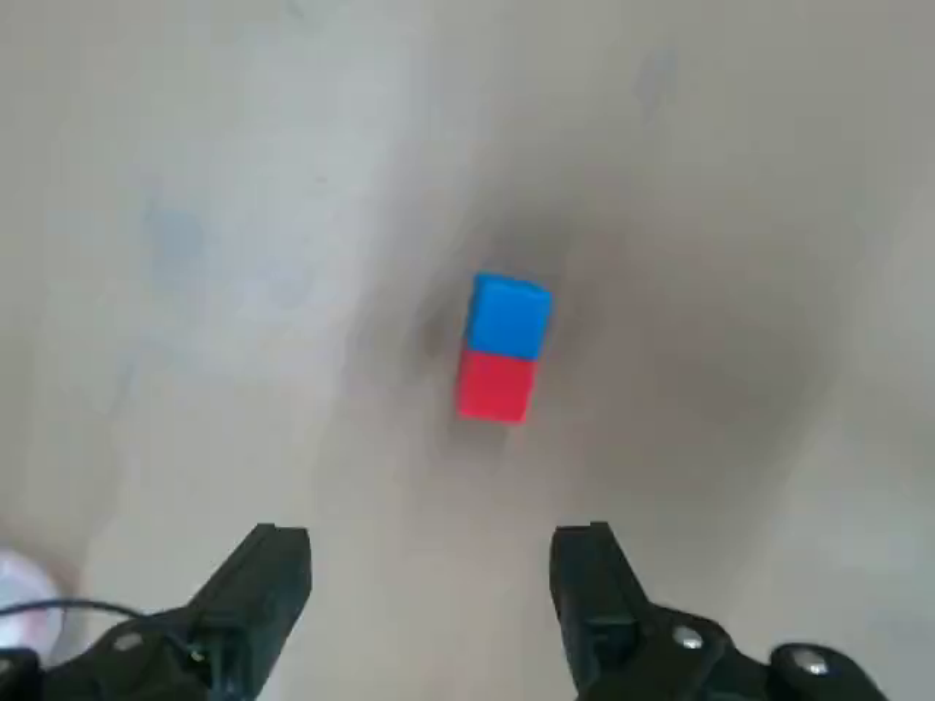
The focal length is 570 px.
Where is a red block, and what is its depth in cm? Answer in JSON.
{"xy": [494, 383], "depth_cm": 27.6}
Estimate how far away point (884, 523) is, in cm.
37.4
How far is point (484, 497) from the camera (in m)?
0.34
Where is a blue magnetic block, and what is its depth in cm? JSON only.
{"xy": [507, 320], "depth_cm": 26.9}
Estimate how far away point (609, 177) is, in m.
0.30
